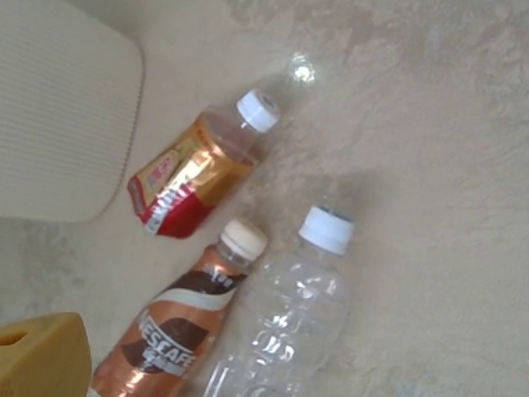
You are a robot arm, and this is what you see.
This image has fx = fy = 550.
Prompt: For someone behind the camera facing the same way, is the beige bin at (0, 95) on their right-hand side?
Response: no

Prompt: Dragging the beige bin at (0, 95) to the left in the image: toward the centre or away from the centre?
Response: away from the centre

